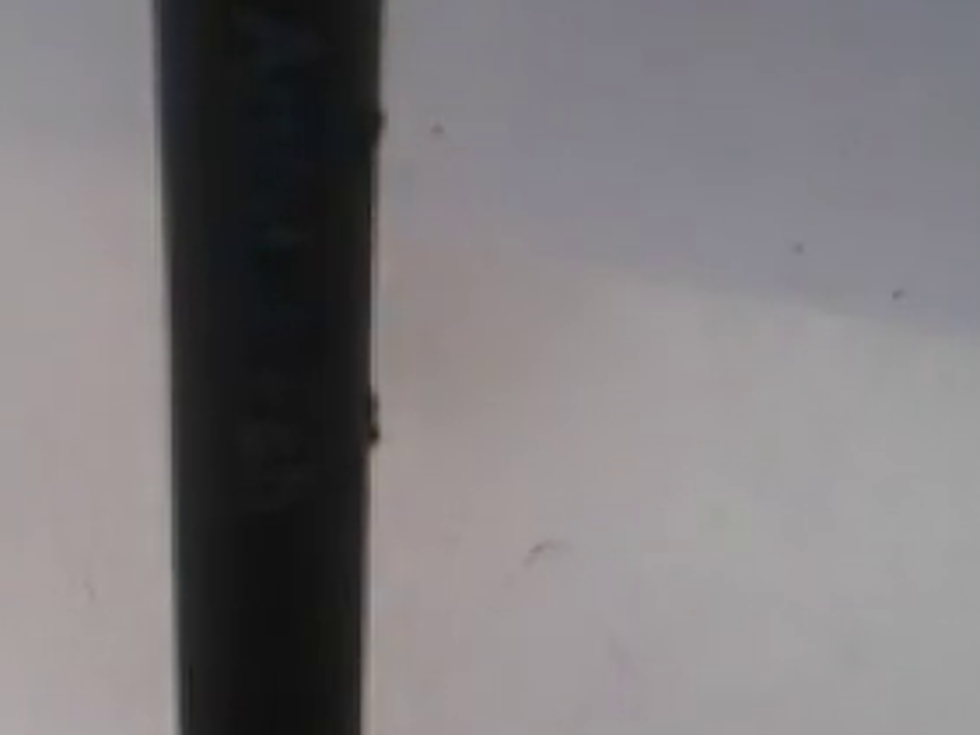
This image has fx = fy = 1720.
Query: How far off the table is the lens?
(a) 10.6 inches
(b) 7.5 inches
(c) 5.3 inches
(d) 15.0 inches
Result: c
